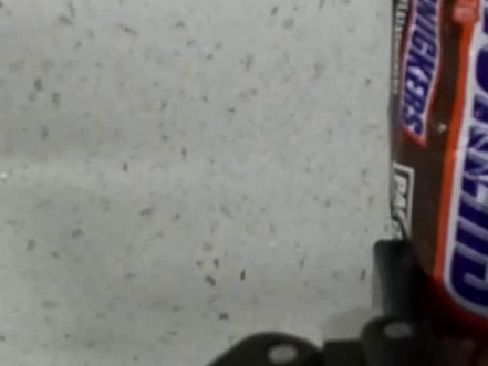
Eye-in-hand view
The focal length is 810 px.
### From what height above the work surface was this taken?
20 cm.

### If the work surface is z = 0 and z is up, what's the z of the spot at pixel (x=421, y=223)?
5 cm.

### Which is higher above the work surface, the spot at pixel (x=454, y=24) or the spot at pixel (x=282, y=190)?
The spot at pixel (x=454, y=24).

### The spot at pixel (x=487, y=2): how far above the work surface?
5 cm.

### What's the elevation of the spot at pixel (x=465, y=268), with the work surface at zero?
6 cm.

